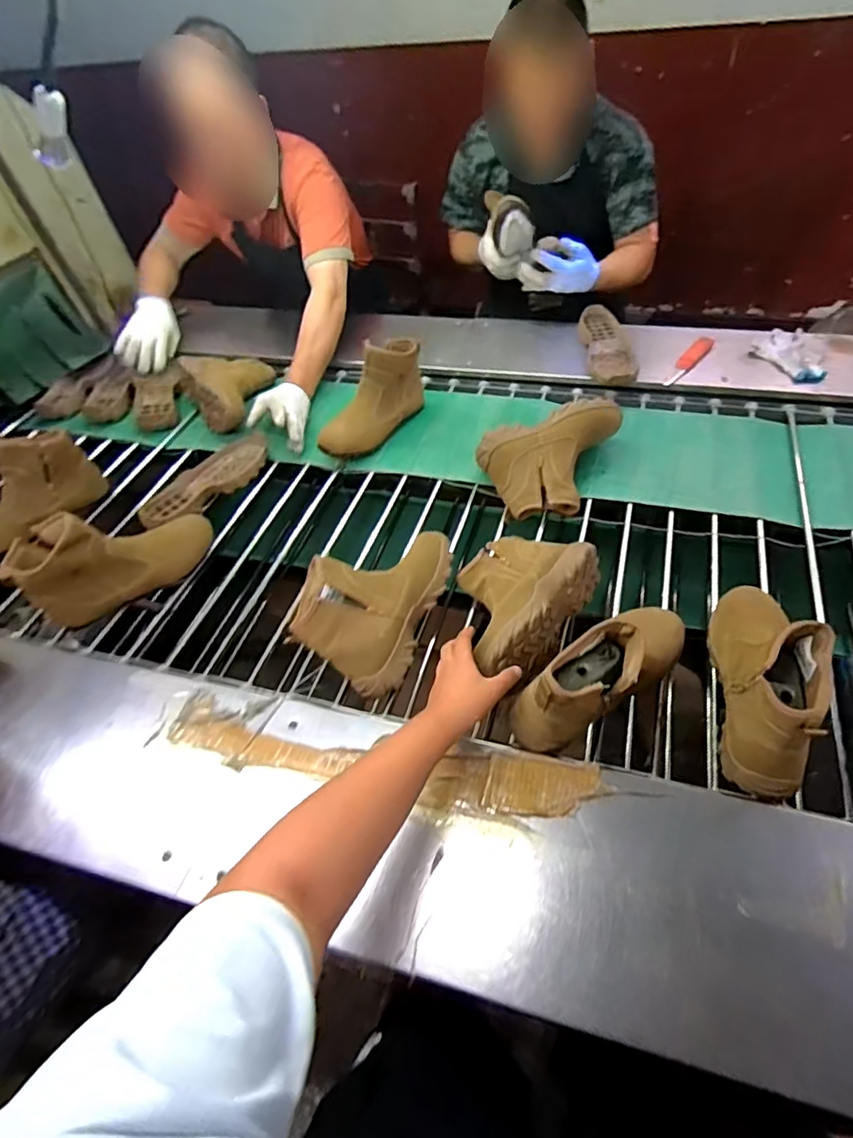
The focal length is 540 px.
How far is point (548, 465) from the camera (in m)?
0.906
